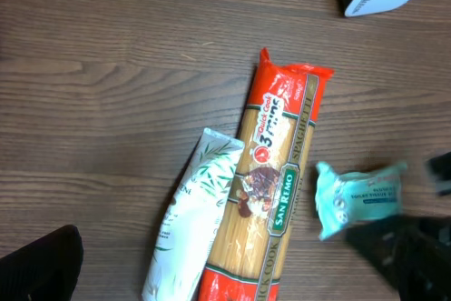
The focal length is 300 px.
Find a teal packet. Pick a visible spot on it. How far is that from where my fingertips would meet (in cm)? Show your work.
Where the fingertips would meet: at (230, 242), depth ≈ 9.5 cm
Teal packet: at (357, 195), depth ≈ 32.7 cm
Ahead = object depth − fingertip depth = 32.7 − 9.5 = 23.2 cm
Right of the fingertips ≈ 13.9 cm
Down from the fingertips ≈ 3.0 cm
Total distance = √(ahead² + right² + down²) = √(23.2² + 13.9² + 3.0²) = 27.2 cm
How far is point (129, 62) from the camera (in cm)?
33.5
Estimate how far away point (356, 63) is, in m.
0.378
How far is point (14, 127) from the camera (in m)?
0.314
